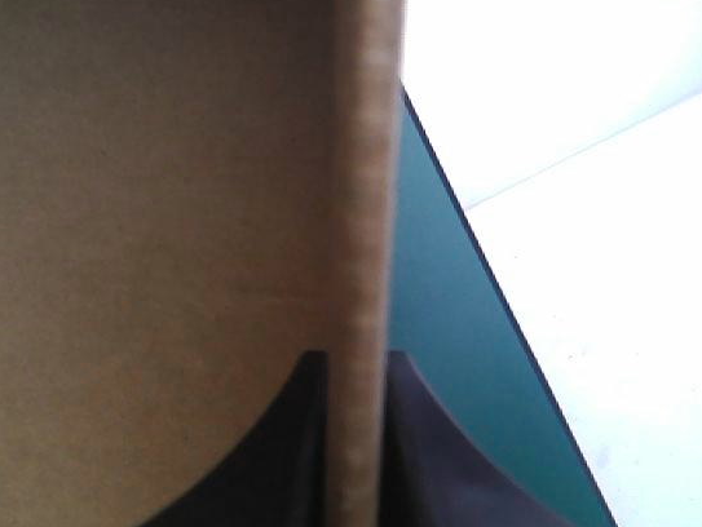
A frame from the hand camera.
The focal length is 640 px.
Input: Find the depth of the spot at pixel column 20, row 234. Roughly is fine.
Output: Around 0.16 meters.
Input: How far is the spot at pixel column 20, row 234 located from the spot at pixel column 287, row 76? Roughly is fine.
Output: Approximately 0.08 meters.
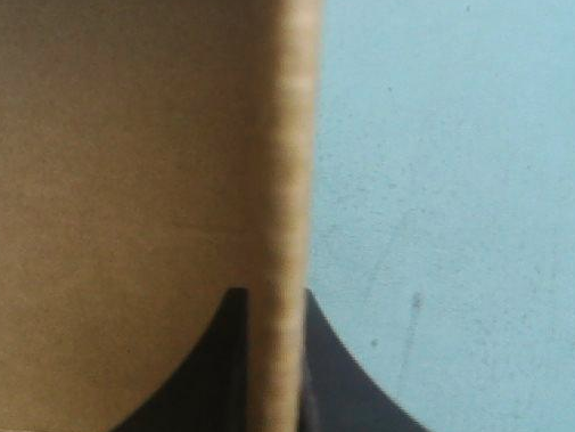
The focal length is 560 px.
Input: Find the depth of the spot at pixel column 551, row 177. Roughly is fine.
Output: Around 0.39 meters.
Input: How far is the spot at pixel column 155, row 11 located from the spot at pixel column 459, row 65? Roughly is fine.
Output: Approximately 0.30 meters.
